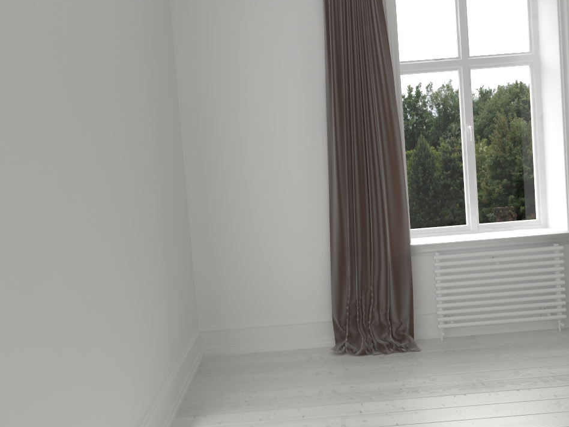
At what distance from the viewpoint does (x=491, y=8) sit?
157 inches

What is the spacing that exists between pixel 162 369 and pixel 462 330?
2151 millimetres

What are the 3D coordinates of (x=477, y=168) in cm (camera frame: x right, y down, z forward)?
(147, -34, 404)

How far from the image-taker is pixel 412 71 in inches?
157

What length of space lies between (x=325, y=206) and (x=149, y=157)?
140 centimetres

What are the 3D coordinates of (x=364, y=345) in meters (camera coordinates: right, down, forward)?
(0.52, 0.87, 3.50)

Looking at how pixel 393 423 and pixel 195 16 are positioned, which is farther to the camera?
pixel 195 16

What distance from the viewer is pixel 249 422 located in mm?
2607

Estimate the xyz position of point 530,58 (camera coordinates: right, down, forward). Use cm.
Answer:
(184, -116, 397)

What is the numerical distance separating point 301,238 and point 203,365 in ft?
3.53

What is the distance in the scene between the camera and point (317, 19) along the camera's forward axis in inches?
143

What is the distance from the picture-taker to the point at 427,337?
3.72 metres

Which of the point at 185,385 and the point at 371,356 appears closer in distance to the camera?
the point at 185,385

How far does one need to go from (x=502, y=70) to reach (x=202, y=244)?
8.47ft

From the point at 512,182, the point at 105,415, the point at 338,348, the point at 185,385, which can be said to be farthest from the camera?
the point at 512,182

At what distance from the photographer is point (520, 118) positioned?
4027mm

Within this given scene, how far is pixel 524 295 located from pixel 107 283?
9.74 ft

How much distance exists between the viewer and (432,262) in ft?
12.2

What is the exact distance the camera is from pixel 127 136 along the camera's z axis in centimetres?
235

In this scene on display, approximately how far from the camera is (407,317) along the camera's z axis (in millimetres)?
3592

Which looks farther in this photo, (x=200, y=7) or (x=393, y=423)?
(x=200, y=7)

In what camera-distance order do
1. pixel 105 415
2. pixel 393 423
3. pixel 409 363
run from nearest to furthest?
pixel 105 415, pixel 393 423, pixel 409 363

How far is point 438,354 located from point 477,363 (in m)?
0.27
